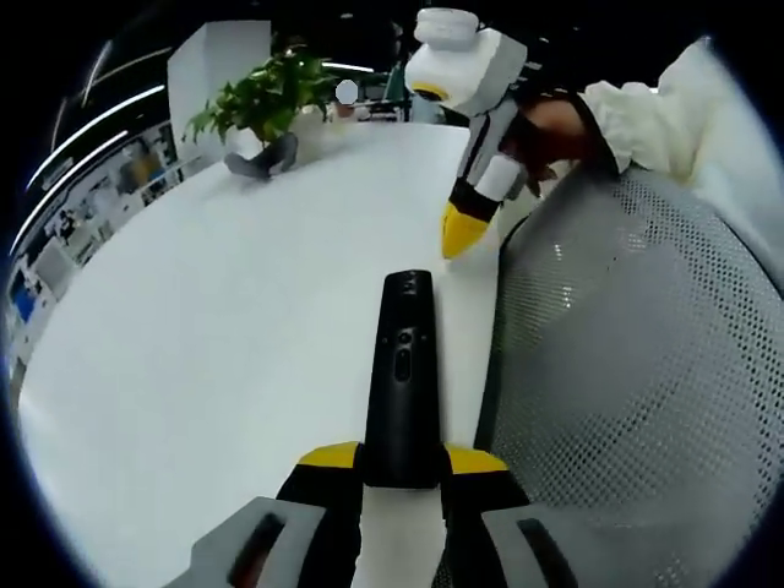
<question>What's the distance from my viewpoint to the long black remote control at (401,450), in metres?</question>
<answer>Roughly 0.100 m</answer>
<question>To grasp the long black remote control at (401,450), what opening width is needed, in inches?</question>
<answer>Roughly 1.4 in</answer>
